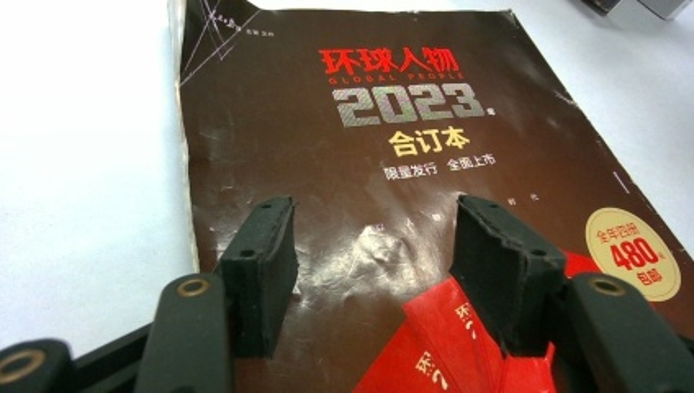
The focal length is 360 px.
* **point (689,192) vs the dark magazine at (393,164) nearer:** the dark magazine at (393,164)
